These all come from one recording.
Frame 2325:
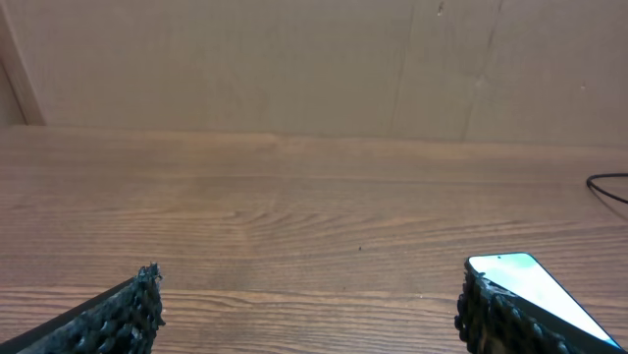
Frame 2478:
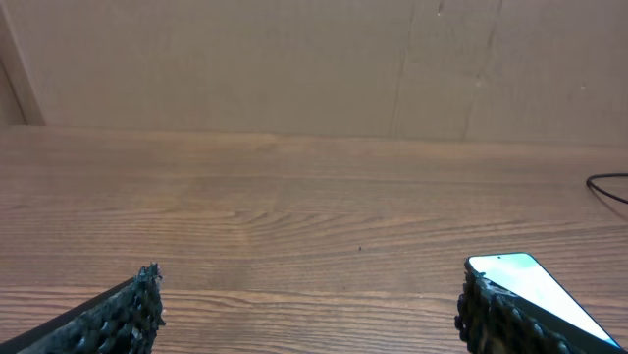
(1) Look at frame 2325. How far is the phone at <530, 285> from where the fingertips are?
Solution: About 0.31 m
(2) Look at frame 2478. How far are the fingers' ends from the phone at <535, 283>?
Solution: About 0.31 m
